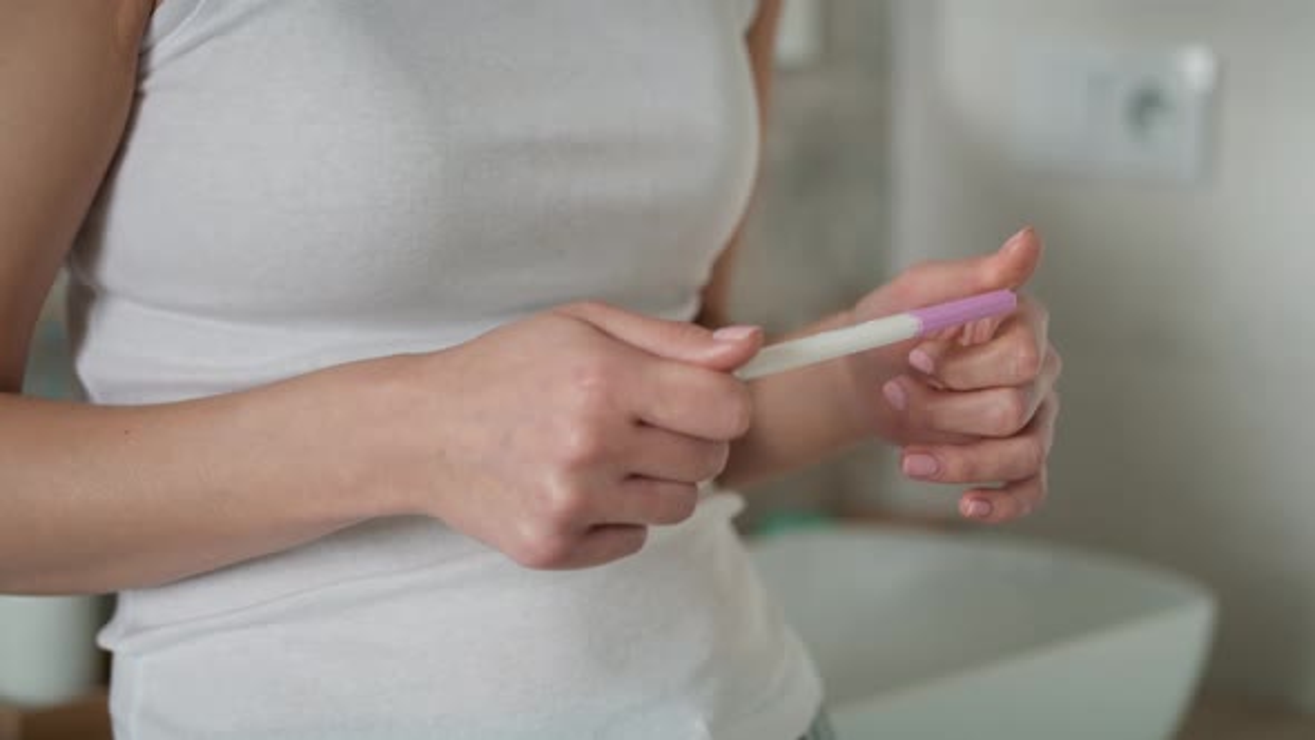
Seen from the camera, the wall socket @ column 1115, row 110 lies at a depth of 1678 mm.
Along the camera's viewing axis, the purple cap on test @ column 963, row 310 is 842 mm out.
The distance from the camera to point column 571, row 335 is 757 mm.
Measured in 3D, the distance from the wall socket @ column 1115, row 110 to the purple cap on test @ column 963, row 310 is 866 mm.
distance from point column 308, row 232 to point column 337, row 59 is roughly 52 mm
From where the picture was taken, point column 337, row 59 is about 827 mm away.
Point column 201, row 330 lies at roughly 856 mm from the camera.
